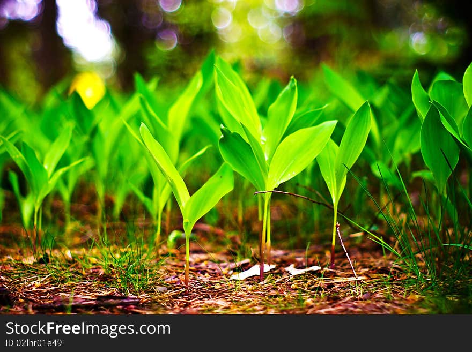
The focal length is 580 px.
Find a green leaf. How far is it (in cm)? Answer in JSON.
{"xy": [353, 142], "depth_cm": 50.0}
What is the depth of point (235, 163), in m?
0.478
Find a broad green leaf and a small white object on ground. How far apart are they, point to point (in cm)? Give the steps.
Broad green leaf: at (437, 147), depth ~ 48.5 cm
Small white object on ground: at (252, 271), depth ~ 52.3 cm
Difference in the image plane ~ 18.9 cm
Depth difference = 52.3 - 48.5 = 3.8 cm
Total distance = sqrt(difference in the image plane**2 + depth difference**2) = sqrt(18.9**2 + 3.8**2) = 19.3 cm
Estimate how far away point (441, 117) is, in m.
0.466
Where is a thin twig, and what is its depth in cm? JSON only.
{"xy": [312, 201], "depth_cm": 51.2}
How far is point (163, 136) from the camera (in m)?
0.570
